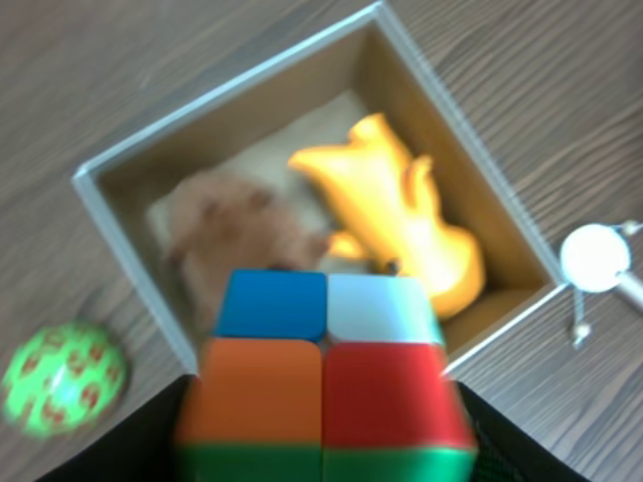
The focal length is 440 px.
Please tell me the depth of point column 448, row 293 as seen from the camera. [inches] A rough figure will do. 10in
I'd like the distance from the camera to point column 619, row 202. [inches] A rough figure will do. 14in
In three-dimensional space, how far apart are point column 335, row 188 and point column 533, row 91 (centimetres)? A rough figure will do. 20cm
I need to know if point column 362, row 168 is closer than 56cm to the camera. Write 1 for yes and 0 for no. 1
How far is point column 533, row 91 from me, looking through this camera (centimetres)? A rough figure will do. 35cm
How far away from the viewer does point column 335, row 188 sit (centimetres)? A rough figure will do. 28cm
